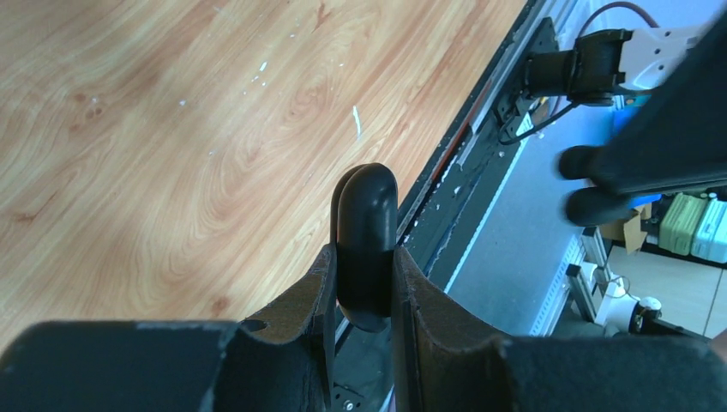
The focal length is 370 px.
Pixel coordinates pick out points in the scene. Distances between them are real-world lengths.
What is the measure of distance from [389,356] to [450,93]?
0.334 m

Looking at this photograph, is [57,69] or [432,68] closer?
[57,69]

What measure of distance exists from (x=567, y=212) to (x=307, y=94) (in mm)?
260

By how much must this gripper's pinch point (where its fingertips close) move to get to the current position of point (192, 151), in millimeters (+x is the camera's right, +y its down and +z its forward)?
(-130, -60, 123)

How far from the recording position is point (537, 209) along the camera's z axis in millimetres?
673

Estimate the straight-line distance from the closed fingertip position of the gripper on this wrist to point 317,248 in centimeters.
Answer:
22.1

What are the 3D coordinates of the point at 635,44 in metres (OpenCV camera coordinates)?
(0.304, -0.189, 0.420)

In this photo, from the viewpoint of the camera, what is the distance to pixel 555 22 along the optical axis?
59.8 cm

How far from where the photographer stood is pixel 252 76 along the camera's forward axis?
0.292 m

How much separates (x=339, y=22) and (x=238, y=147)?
149mm

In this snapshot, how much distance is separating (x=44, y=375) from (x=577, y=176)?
13.4cm

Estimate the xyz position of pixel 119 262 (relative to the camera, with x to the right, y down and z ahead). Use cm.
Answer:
(-17.3, 3.6, 25.3)

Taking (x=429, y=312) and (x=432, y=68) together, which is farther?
(x=432, y=68)

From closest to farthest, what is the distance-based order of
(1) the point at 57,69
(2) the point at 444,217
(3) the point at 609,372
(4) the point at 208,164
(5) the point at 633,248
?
(3) the point at 609,372, (1) the point at 57,69, (4) the point at 208,164, (2) the point at 444,217, (5) the point at 633,248

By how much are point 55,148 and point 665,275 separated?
4194 mm

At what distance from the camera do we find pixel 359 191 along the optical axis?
0.435ft

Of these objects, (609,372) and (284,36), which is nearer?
(609,372)

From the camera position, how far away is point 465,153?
50.0 centimetres

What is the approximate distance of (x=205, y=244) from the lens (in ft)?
0.953

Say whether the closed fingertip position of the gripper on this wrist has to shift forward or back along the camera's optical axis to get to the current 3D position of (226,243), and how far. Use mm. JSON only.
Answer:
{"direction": "forward", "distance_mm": 153}

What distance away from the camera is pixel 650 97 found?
0.347ft

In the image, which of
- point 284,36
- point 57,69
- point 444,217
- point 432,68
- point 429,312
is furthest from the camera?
point 444,217

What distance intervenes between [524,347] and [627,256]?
14.017ft

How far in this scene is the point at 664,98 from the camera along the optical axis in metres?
0.104

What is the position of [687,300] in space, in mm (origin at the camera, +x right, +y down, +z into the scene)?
(2662, 763, 3069)

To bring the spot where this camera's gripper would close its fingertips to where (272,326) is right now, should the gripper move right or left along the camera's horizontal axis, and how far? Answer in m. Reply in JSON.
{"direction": "left", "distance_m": 0.018}

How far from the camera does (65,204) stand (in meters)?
0.229
